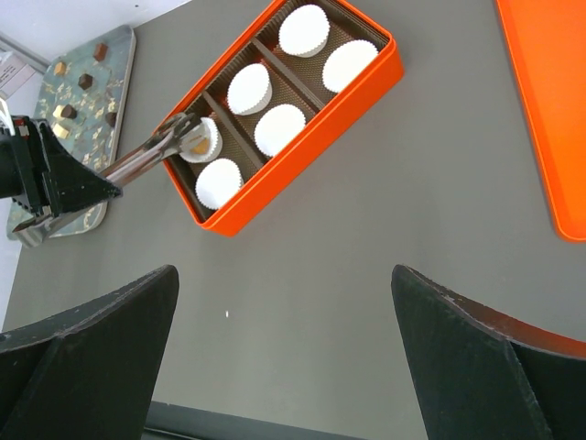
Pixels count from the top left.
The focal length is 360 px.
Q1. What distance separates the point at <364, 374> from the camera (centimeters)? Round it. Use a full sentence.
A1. In this image, the depth of the point at <364, 374> is roughly 37 cm.

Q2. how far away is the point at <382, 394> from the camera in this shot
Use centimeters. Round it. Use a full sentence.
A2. The z-distance from the camera to the point at <382, 394> is 36 cm.

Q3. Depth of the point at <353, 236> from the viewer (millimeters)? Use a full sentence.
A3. Seen from the camera, the point at <353, 236> lies at a depth of 416 mm.

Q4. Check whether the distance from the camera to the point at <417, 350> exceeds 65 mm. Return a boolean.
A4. True

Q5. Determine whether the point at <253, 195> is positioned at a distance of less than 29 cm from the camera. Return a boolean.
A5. False

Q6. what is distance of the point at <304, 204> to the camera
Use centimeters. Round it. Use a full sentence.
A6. The point at <304, 204> is at a depth of 46 cm.

